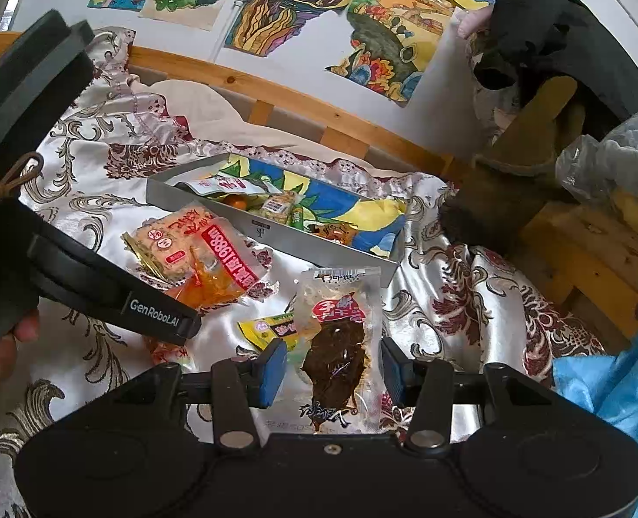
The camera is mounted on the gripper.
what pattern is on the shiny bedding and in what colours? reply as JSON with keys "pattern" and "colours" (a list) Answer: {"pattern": "ornate floral scrolls", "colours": ["silvery white", "dark red", "grey-brown"]}
Compute the norm of the vector from the wooden headboard located at (286, 94) to the dark jerky packet located at (338, 351). Give it in cm. Answer: 73.9 centimeters.
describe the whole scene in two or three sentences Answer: A black gripper with blue pads on its fingers is over a bed with shiny patterned bedding, with several snack packets lying on it. Behind them is a shallow grey-sided box with a blue and yellow picture inside, holding more packets. A wooden rail runs along the back, with colourful pictures on the white wall above and a dark boot at the right.
The dark jerky packet located at (338, 351) vs the wooden headboard located at (286, 94): is the first one nearer the camera? Answer: Yes.
